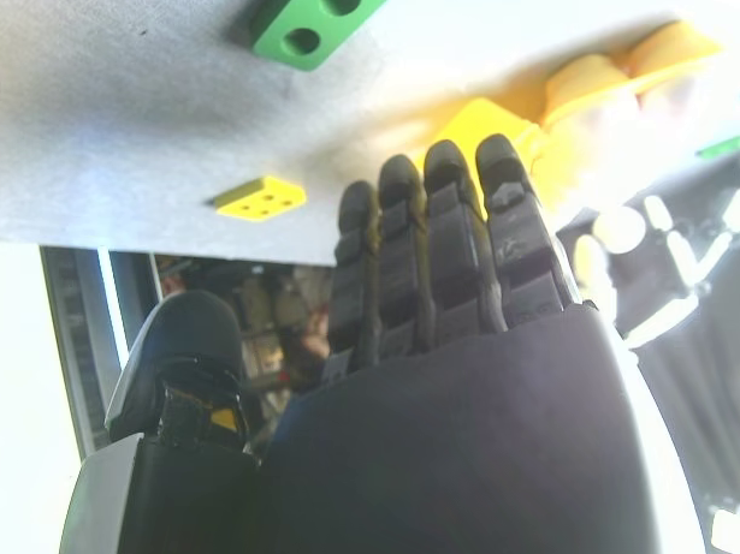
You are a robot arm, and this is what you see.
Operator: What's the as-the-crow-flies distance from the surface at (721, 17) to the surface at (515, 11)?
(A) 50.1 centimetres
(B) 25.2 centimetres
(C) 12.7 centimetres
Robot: C
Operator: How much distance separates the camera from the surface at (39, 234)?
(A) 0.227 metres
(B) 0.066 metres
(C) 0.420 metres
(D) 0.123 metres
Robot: A
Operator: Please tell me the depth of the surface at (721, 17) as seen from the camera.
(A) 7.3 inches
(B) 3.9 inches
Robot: A
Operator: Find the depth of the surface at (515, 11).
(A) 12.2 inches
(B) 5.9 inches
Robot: B
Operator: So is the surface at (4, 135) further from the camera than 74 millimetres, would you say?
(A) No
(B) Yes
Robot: B
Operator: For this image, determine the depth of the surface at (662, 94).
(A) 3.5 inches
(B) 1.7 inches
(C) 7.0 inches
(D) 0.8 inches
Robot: C
